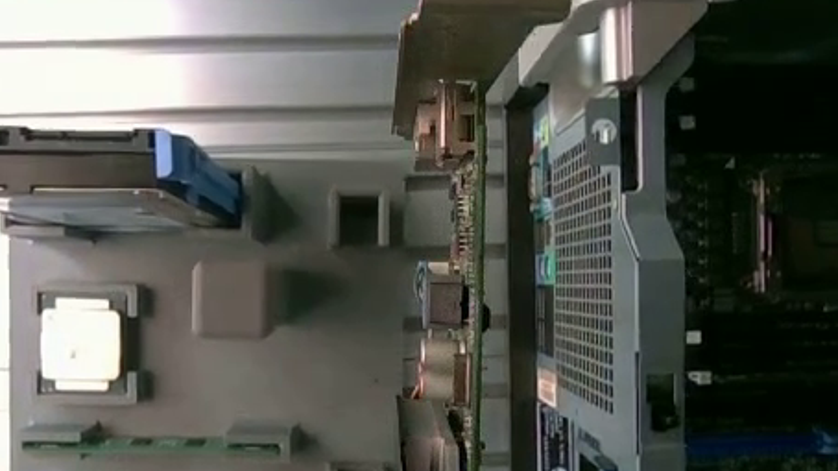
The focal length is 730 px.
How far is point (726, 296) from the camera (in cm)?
40.1
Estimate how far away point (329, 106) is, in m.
0.412
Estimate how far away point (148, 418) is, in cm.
40.7
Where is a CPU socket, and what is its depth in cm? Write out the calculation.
Location: (829, 220)
Endpoints: (831, 300), (833, 167)
Size in the image = sqrt((833 - 831)**2 + (300 - 167)**2) = 133 px
Actual size ~ 7.4 cm
Depth = focal length * actual size / size in the image = 730 * 7.4 / 133 = 40.6 cm
